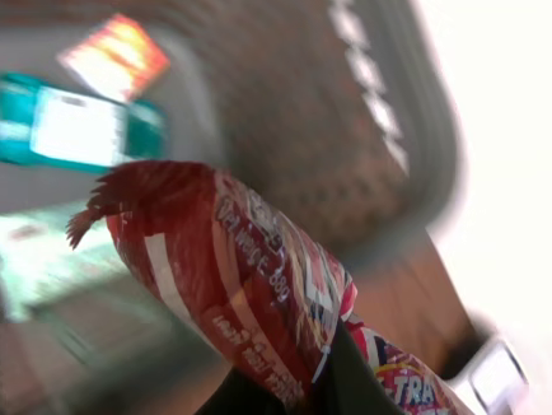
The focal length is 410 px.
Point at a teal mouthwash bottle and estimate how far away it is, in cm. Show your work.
Pixel: (40, 124)
Endpoints: (26, 164), (41, 80)
Size in the image = sqrt((41 - 26)**2 + (164 - 80)**2) = 85 px
True size ~ 7.0 cm
Distance = focal length * true size / size in the image = 410 * 7.0 / 85 = 33.8 cm
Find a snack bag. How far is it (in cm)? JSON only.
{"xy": [218, 253], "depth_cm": 5.8}
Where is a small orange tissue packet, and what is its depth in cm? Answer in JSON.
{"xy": [116, 60], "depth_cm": 38.0}
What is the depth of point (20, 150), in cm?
31.9
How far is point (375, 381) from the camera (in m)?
0.063
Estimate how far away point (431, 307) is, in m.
0.639
